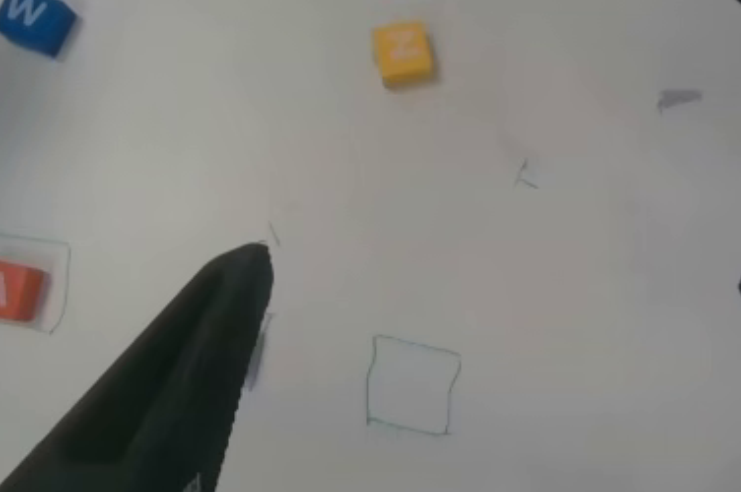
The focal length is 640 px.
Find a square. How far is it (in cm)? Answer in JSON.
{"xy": [414, 370], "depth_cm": 36.1}
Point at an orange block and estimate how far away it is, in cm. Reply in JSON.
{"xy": [2, 284], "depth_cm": 33.6}
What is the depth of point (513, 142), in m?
0.376
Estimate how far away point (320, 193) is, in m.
0.366
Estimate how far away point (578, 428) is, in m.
0.363
